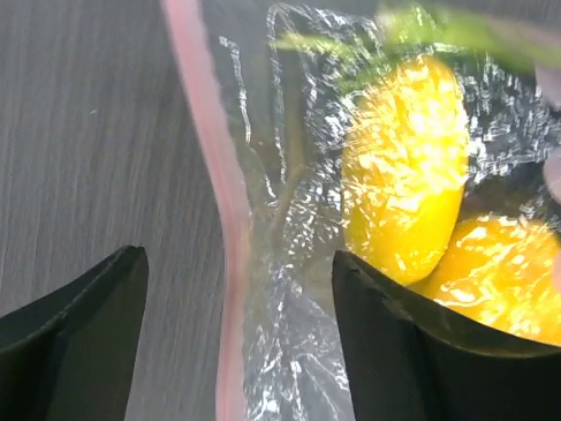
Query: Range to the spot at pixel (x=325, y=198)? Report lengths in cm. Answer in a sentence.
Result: In camera coordinates, the spot at pixel (x=325, y=198) has a depth of 29.8 cm.
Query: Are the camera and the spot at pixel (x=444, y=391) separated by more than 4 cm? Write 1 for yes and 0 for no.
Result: 1
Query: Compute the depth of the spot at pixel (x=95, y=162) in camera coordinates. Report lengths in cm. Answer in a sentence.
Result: The spot at pixel (x=95, y=162) is at a depth of 30.4 cm.
